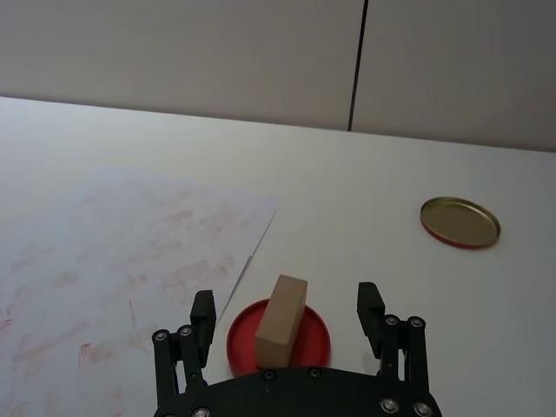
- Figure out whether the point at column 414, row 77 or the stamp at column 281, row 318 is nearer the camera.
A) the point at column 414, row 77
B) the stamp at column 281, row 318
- B) the stamp at column 281, row 318
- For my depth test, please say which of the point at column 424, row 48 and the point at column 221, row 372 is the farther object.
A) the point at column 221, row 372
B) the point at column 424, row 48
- B) the point at column 424, row 48
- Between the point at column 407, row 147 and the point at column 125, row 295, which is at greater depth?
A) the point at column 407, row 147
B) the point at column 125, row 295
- A) the point at column 407, row 147
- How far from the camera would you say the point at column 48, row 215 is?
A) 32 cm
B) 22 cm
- A) 32 cm
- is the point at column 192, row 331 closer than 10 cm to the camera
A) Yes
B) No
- B) No
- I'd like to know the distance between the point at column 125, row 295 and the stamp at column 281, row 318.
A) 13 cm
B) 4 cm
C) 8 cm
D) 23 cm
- A) 13 cm
